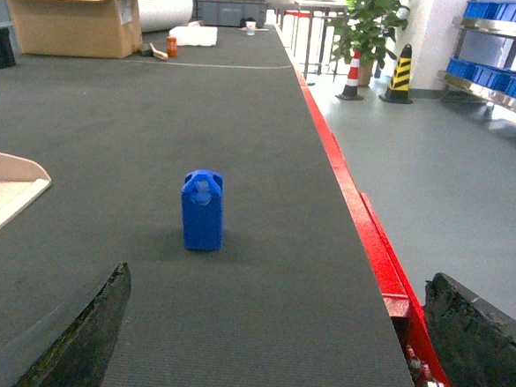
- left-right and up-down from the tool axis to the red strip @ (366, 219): 0.17 m right, then 0.23 m down
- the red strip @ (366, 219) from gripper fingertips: 0.43 m
